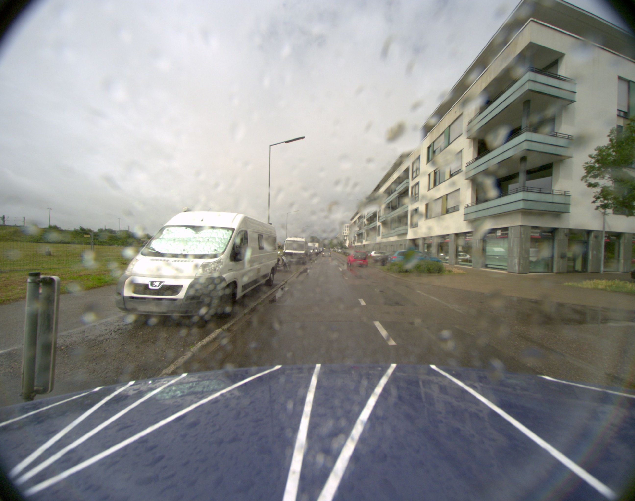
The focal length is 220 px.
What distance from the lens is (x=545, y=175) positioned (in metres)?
17.3

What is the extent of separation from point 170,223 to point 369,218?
70393mm

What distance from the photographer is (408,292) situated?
28.5 feet

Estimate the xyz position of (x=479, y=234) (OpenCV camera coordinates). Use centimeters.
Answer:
(1302, -146, 1802)

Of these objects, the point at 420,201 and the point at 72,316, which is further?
the point at 420,201

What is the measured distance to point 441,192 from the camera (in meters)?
24.2

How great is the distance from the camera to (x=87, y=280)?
833cm

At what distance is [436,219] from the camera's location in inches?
989

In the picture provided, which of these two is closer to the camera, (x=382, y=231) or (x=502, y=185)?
(x=502, y=185)

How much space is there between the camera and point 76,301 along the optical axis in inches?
235

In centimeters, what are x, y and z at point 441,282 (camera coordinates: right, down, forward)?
(654, 156, 1187)

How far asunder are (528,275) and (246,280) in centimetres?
1766

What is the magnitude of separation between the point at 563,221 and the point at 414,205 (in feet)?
58.0

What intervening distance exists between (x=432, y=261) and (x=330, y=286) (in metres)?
11.1

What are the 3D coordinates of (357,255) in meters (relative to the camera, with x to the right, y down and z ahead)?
(3.18, 0.22, 18.25)

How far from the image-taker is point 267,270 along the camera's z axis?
25.9 ft

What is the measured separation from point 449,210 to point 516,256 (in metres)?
9.73

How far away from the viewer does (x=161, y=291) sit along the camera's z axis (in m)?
3.93

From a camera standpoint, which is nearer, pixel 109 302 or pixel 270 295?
pixel 109 302

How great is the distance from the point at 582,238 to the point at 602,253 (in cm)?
145

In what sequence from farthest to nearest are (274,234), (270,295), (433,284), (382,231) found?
1. (382,231)
2. (433,284)
3. (274,234)
4. (270,295)

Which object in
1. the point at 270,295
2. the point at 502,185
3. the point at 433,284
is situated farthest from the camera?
the point at 502,185

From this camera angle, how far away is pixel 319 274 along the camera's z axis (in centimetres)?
1423
